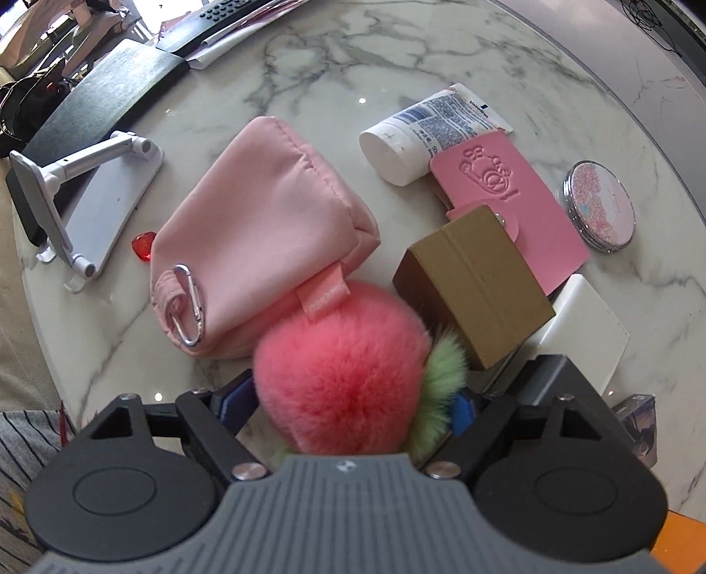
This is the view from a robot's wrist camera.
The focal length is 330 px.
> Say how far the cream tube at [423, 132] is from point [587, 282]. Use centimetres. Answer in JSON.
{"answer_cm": 12.8}
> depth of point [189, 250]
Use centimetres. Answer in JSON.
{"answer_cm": 13.7}
